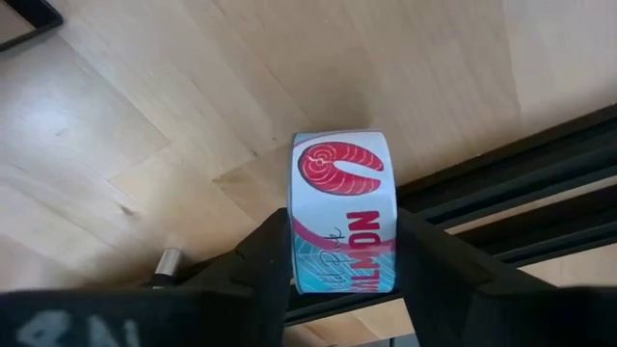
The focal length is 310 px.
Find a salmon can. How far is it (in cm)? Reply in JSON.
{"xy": [341, 201], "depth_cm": 9.6}
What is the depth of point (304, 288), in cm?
10.7
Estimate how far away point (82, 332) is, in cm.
3.5
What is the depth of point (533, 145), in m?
0.137
